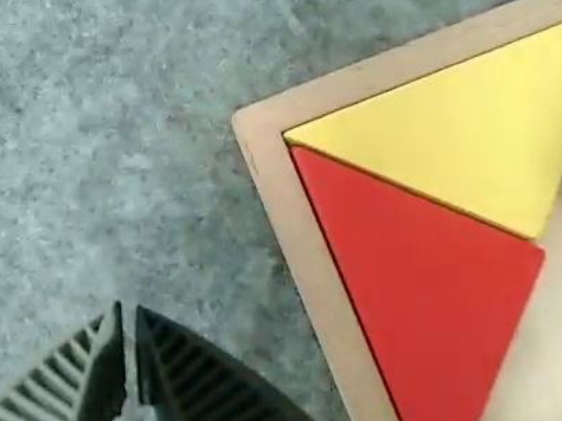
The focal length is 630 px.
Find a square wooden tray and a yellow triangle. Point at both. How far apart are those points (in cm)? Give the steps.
Square wooden tray: at (319, 254), depth ~ 16.2 cm
Yellow triangle: at (472, 138), depth ~ 16.3 cm
Offset across the image ~ 5.0 cm
Depth offset = 16.3 - 16.2 = 0.1 cm
Straight-line distance = sqrt(offset across the image**2 + depth offset**2) = sqrt(5.0**2 + 0.1**2) = 5.0 cm
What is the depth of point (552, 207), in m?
0.163
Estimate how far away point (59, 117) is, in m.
0.175
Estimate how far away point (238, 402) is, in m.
0.101
